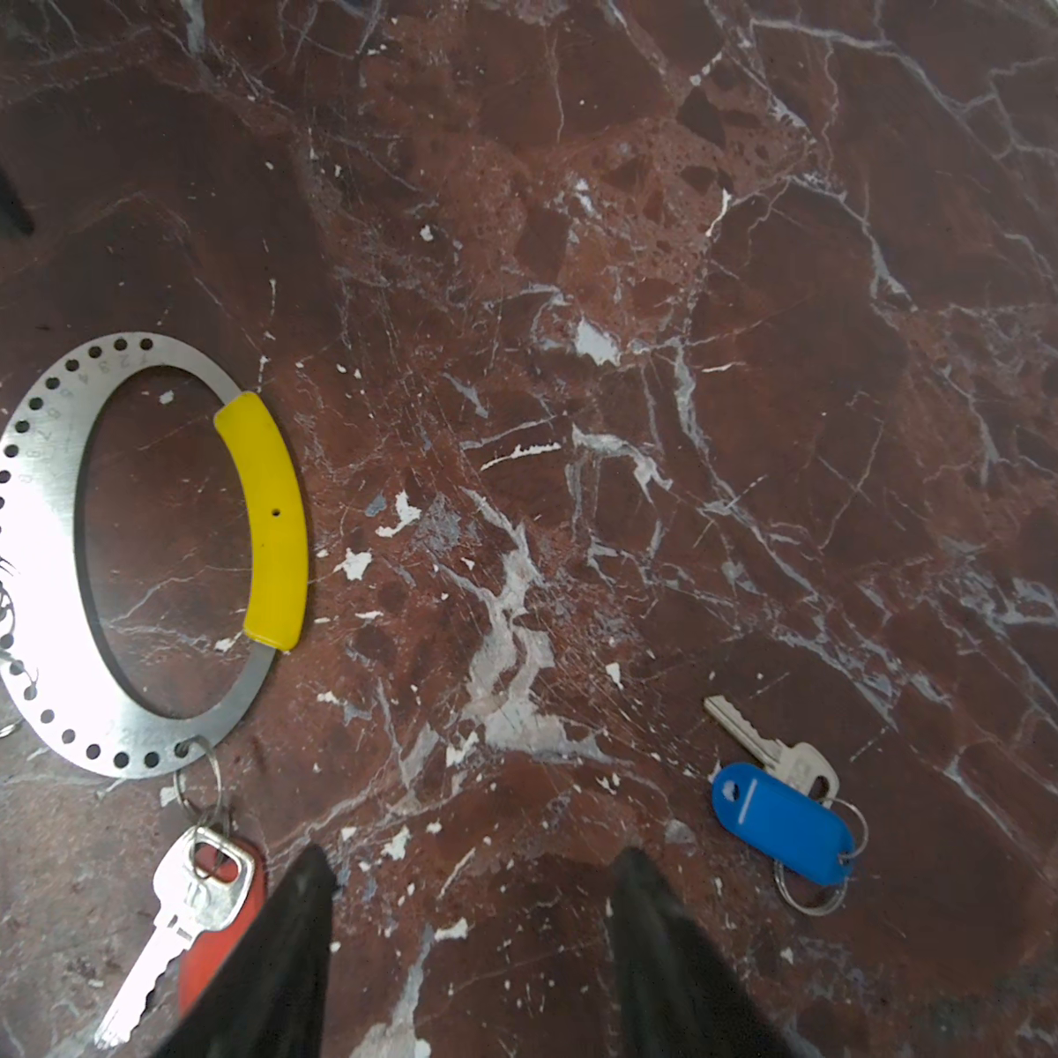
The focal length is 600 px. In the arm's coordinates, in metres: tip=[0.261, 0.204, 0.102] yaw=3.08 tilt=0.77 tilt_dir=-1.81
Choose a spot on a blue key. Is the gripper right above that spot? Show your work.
Blue key: pixel (780, 825)
Where the gripper would land: (407, 801)
Gap right in the picture ~ 0.121 m
Gap up in the picture ~ -0.010 m
Picture right, in the arm's axes = (cos(yaw), sin(yaw)) = (cos(3.08), sin(3.08)) = (-0.998, 0.062)
Picture up, in the arm's axes = (-sin(yaw), cos(yaw)) = (-0.062, -0.998)
Move = gap right * picture right + gap up * picture up = 0.121 * (-0.998, 0.062) + (-0.010) * (-0.062, -0.998) = (-0.120, 0.017) m
Goal = tip + move = (0.261, 0.204) + (-0.120, 0.017) = (0.141, 0.221) m
Distance to move = sqrt((-0.120)**2 + 0.017**2) = 0.121 m
Lined up (within 0.02 m)? 0.121 >= 0.02, so no
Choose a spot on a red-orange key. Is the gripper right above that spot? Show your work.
Red-orange key: pixel (198, 893)
Where the gripper would land: (407, 801)
Gap right in the picture ~ -0.058 m
Gap up in the picture ~ -0.021 m
Picture right, in the arm's axes = (cos(yaw), sin(yaw)) = (cos(3.08), sin(3.08)) = (-0.998, 0.062)
Picture up, in the arm's axes = (-sin(yaw), cos(yaw)) = (-0.062, -0.998)
Move = gap right * picture right + gap up * picture up = -0.058 * (-0.998, 0.062) + (-0.021) * (-0.062, -0.998) = (0.059, 0.017) m
Goal = tip + move = (0.261, 0.204) + (0.059, 0.017) = (0.320, 0.221) m
Distance to move = sqrt(0.059**2 + 0.017**2) = 0.061 m
Lined up (within 0.02 m)? 0.061 >= 0.02, so no
